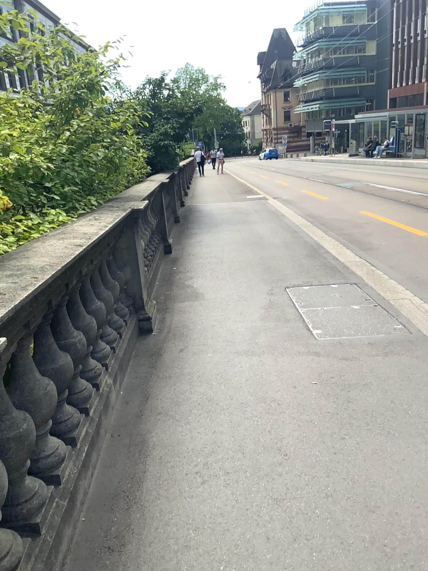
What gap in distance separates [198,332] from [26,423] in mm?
2306

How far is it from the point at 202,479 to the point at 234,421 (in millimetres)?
481

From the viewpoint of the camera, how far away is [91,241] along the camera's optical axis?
2102mm

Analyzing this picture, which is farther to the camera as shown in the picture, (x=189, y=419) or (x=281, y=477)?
(x=189, y=419)

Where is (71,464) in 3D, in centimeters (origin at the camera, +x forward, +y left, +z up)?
(195, 58, -76)

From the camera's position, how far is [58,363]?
6.57ft

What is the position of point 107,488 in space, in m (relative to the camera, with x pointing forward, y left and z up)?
(2.10, 0.47, -0.92)

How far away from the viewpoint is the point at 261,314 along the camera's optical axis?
4.02 m

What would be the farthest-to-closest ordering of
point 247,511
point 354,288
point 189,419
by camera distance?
point 354,288
point 189,419
point 247,511

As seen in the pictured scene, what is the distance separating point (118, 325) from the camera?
3408 millimetres

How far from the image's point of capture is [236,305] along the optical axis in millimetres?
4250

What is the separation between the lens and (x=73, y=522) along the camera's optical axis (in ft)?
6.06

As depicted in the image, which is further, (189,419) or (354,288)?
(354,288)

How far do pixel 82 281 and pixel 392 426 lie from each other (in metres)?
1.75

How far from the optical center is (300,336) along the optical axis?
11.7 feet

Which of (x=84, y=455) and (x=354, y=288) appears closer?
(x=84, y=455)

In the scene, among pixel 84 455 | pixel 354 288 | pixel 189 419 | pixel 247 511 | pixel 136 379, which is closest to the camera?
pixel 247 511

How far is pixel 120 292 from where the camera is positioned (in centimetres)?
359

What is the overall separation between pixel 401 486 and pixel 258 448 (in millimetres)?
652

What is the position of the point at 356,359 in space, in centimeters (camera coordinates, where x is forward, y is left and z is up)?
(312, -94, -52)

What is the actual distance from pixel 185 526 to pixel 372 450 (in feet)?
3.15

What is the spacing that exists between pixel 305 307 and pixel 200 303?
37.3 inches

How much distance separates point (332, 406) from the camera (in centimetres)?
265
